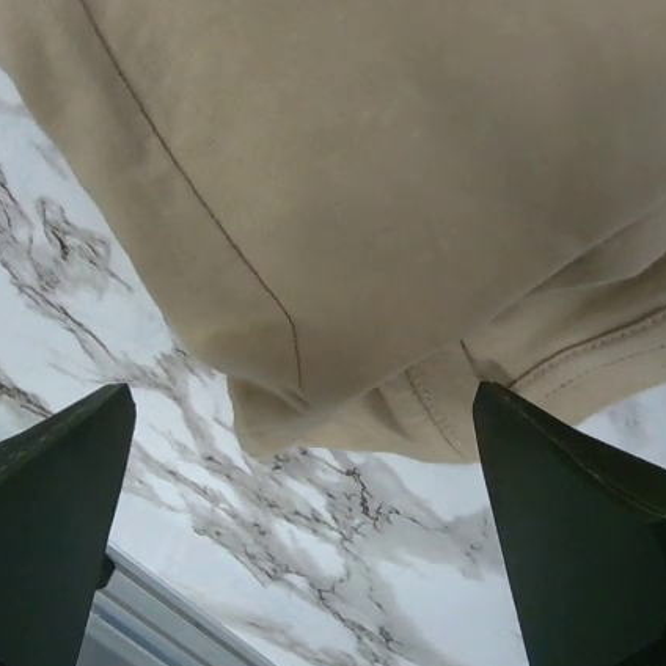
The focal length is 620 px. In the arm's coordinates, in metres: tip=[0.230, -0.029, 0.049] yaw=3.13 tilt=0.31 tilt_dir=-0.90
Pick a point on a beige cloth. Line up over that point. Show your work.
Beige cloth: pixel (401, 170)
Where the gripper would land: (319, 341)
Gap right in the image: about 0.018 m
Gap up in the image: about 0.047 m
Image right, in the arm's axes = (cos(yaw), sin(yaw)) = (cos(3.13), sin(3.13)) = (-1.000, 0.012)
Image up, in the arm's axes = (-sin(yaw), cos(yaw)) = (-0.012, -1.000)
Move = gap right * image right + gap up * image up = 0.018 * (-1.000, 0.012) + 0.047 * (-0.012, -1.000) = (-0.019, -0.047) m
Goal = tip + move = (0.230, -0.029) + (-0.019, -0.047) = (0.211, -0.076) m
Length of the move = sqrt((-0.019)^2 + (-0.047)^2) = 0.051 m
Lined up before moving (within 0.02 m)? 0.051 >= 0.02, so no
